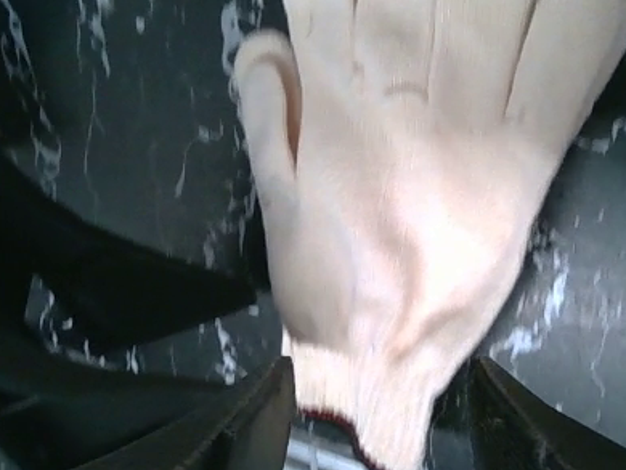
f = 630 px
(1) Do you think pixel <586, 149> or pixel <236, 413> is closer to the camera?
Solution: Pixel <236, 413>.
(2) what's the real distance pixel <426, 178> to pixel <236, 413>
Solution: Approximately 13.7 centimeters.
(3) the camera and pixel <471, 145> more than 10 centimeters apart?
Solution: Yes.
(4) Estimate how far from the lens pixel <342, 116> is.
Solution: Approximately 23.5 centimeters.
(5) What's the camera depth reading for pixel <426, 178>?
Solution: Approximately 21.9 centimeters.
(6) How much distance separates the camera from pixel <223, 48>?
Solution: Approximately 28.0 centimeters.
